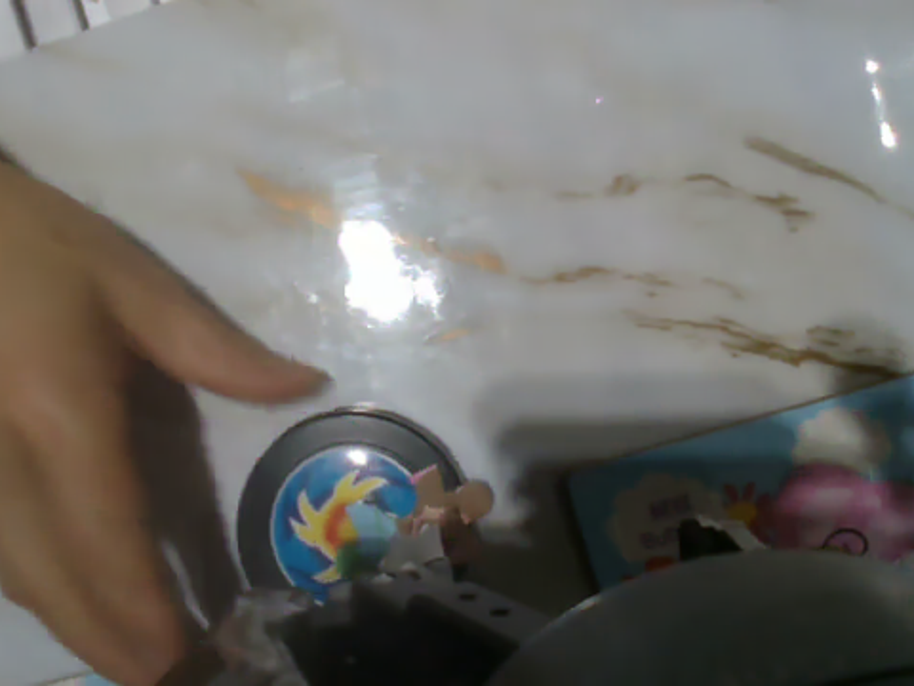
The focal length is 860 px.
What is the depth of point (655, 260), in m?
0.292
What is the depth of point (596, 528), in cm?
28.8
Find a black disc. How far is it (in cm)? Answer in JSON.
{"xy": [341, 464], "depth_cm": 26.3}
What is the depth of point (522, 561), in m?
0.292
